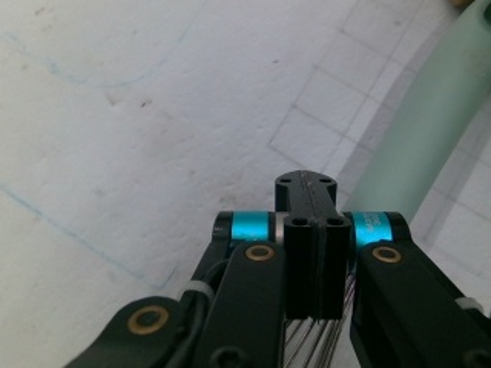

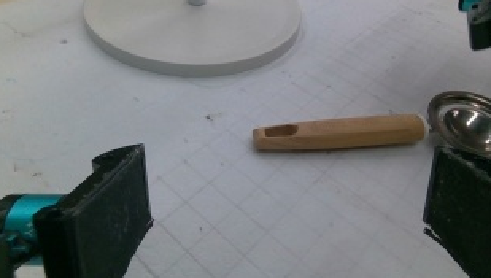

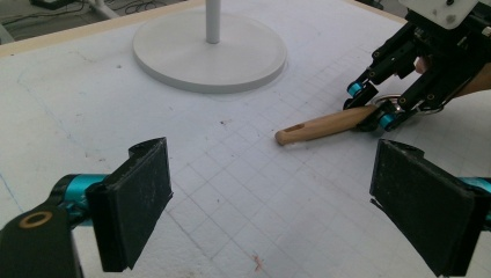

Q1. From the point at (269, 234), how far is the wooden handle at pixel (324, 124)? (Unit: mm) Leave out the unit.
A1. 123

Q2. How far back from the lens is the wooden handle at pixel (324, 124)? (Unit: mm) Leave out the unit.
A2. 250

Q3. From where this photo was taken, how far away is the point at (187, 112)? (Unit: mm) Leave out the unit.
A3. 262

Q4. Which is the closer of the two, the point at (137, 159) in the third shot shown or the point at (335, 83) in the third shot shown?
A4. point at (137, 159) in the third shot shown

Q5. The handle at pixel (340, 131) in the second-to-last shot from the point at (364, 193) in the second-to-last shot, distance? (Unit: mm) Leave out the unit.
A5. 44

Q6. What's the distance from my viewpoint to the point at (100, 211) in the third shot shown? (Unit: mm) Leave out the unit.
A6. 62

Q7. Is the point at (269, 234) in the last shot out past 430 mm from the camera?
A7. No.

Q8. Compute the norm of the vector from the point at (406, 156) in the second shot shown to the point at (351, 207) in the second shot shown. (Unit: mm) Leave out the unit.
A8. 65

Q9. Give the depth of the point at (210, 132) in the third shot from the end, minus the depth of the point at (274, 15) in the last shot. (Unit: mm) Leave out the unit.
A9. -328

